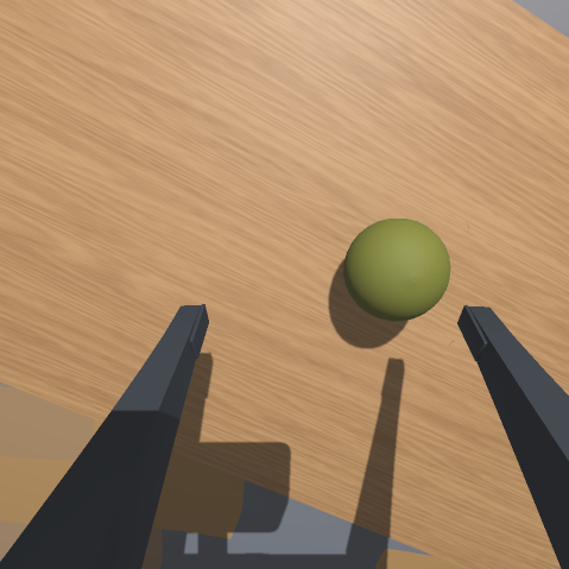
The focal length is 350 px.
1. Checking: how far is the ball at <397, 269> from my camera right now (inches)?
4.9 inches
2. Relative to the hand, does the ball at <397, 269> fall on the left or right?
Right
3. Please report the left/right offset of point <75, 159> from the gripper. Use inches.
Left: 4.4 inches
